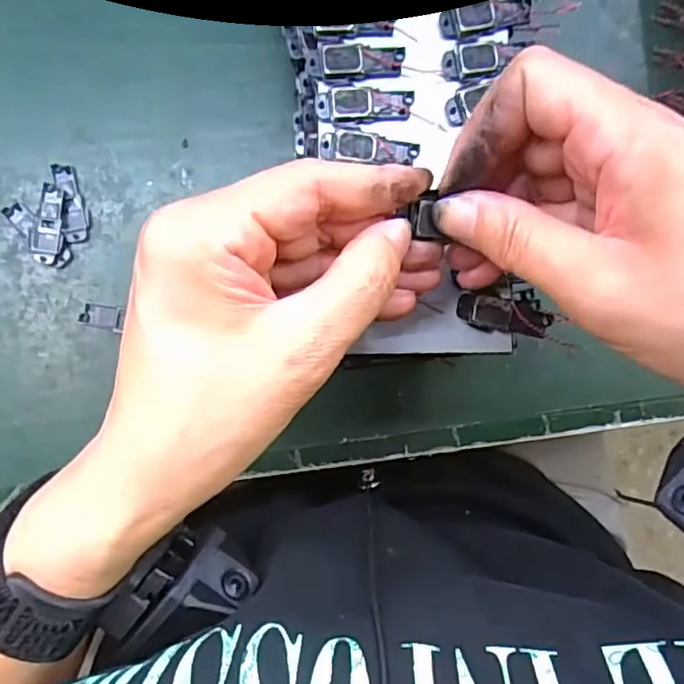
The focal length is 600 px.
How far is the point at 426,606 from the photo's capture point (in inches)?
8.24

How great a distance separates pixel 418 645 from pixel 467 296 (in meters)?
0.132

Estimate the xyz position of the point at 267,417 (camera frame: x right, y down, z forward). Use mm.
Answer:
(-22, 22, 176)

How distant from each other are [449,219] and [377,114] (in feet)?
0.244

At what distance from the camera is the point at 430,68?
0.252m

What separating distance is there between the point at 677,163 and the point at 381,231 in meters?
0.084

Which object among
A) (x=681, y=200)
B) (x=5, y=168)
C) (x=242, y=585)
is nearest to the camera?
(x=681, y=200)

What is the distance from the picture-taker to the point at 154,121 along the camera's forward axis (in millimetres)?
318

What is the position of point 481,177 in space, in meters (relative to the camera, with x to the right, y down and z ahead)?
(0.045, -0.053, 0.195)

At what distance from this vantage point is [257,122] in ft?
1.060

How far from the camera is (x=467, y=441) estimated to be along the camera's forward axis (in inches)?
12.75

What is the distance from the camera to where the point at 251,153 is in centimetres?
32.1

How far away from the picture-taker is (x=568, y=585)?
0.224 m

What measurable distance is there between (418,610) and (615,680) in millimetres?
62

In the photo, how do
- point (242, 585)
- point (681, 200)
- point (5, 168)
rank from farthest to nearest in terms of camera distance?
point (5, 168)
point (242, 585)
point (681, 200)

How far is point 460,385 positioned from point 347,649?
0.167 metres

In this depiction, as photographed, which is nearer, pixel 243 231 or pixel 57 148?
pixel 243 231

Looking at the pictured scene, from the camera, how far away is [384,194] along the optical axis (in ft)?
0.621

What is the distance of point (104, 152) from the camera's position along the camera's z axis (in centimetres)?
31.4

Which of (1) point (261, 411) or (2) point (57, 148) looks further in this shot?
(2) point (57, 148)

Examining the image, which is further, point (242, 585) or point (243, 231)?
point (242, 585)

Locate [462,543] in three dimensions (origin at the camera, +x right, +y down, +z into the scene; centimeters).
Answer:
(5.4, 9.0, 26.8)

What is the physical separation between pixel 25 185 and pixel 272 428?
0.722 ft
